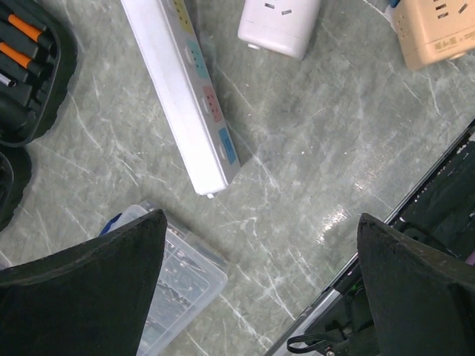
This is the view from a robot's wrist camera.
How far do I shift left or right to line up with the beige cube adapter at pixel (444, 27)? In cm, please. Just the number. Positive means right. +13
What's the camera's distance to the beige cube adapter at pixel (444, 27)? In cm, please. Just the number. 24
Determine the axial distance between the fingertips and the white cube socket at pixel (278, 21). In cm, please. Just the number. 18
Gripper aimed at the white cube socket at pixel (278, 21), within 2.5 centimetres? yes
